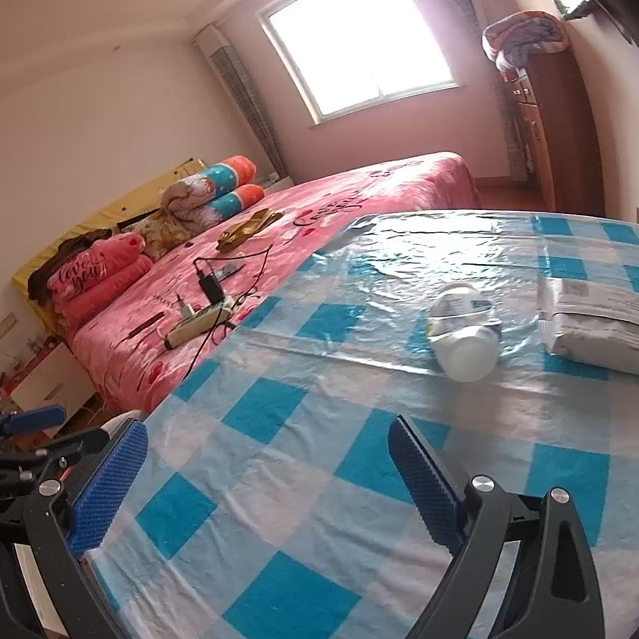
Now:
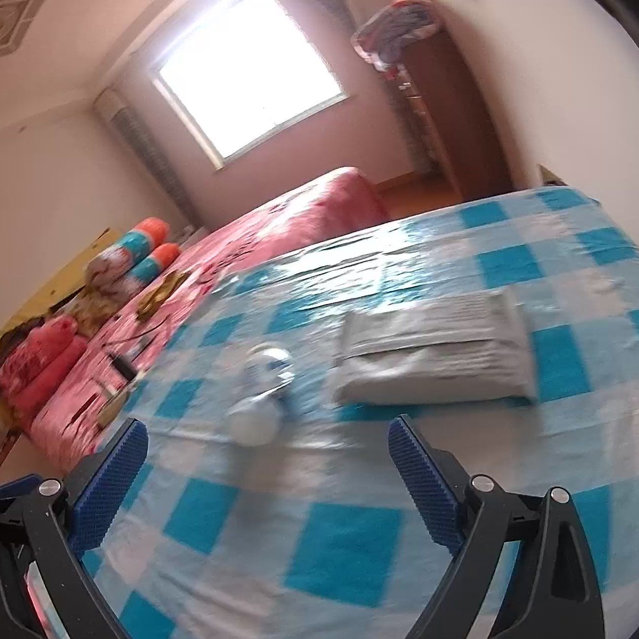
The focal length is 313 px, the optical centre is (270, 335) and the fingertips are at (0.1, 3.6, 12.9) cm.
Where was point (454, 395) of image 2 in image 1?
[634, 366]
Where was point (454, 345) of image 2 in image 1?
[635, 326]
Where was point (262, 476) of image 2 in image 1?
[475, 414]
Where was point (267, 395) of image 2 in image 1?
[491, 329]
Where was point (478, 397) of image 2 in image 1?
out of view
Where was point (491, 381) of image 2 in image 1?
out of view
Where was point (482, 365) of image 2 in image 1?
out of view
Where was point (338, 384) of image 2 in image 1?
[552, 334]
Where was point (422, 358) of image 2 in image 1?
[616, 329]
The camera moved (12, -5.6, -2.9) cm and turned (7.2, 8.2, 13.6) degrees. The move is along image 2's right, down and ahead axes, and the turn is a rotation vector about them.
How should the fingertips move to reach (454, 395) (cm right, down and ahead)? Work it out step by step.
Same point in image 1: (634, 366)
Lens distortion: too large to triangulate
Estimated depth ≈ 15.4 cm
Right of the camera ≈ 10.5 cm
Down from the camera ≈ 3.4 cm
Offset = (right, down, depth) − fingertips = (10.5, 3.4, 15.4) − (0.1, 3.6, 12.9) = (10.4, -0.2, 2.5) cm
Would the fingertips close on that exact spot? no
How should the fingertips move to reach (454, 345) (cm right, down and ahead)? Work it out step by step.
Same point in image 1: (635, 326)
Lens distortion: too large to triangulate
Estimated depth ≈ 16.5 cm
Right of the camera ≈ 11.1 cm
Down from the camera ≈ 0.6 cm
Offset = (right, down, depth) − fingertips = (11.1, 0.6, 16.5) − (0.1, 3.6, 12.9) = (11.0, -3.0, 3.6) cm
Would the fingertips close on that exact spot? no
